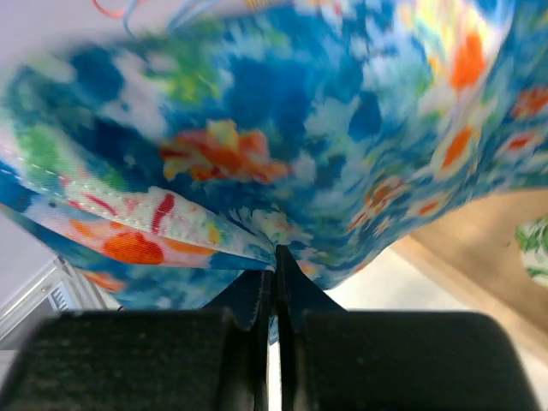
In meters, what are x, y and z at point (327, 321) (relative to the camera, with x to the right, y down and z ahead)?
(0.005, 0.011, 0.034)

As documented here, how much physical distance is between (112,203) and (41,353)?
6.8 centimetres

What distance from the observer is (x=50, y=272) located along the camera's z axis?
65.1 centimetres

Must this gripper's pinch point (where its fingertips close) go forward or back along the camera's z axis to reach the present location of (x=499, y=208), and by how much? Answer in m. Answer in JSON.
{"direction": "forward", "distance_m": 0.320}

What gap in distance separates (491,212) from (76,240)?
519 mm

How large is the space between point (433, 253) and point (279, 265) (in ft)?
1.330

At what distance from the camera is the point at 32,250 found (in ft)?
2.025

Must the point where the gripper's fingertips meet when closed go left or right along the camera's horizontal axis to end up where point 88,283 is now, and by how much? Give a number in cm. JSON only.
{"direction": "left", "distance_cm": 34.7}

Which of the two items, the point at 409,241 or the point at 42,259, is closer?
the point at 409,241

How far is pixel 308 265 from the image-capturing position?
184mm

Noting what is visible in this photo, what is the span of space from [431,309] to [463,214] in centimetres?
14.5

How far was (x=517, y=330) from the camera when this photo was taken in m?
0.406

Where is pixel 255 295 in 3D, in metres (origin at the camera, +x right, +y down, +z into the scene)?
(-0.006, 0.023, 0.089)

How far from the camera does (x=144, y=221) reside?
0.322 feet

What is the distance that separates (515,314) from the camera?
411mm

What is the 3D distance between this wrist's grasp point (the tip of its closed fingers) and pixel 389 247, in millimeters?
384

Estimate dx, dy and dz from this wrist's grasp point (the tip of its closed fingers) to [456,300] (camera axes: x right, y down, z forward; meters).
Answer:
(0.239, 0.101, 0.291)

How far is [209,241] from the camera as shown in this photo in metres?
0.110

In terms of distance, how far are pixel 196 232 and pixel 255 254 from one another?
26 millimetres

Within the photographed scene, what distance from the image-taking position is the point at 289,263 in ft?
0.389

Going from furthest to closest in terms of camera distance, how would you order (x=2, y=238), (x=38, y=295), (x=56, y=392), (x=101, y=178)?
(x=38, y=295) → (x=2, y=238) → (x=101, y=178) → (x=56, y=392)

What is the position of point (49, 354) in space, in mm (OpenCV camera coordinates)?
(-22, 14, 32)

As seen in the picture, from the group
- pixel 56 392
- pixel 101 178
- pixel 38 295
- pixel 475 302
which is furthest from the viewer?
pixel 38 295

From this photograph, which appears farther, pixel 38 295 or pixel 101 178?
pixel 38 295

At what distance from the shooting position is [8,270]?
60.7cm

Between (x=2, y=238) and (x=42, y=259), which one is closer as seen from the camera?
(x=2, y=238)

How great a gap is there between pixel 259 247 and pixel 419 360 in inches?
3.86
